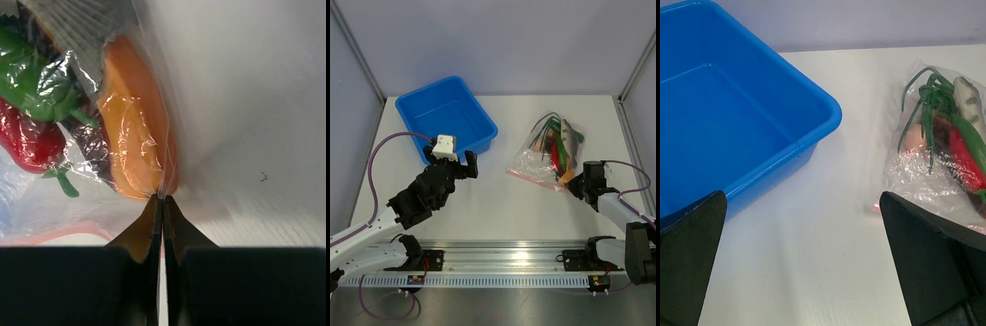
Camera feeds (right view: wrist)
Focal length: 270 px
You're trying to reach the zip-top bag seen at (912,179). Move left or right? right
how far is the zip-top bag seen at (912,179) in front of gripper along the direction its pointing 21.0 cm
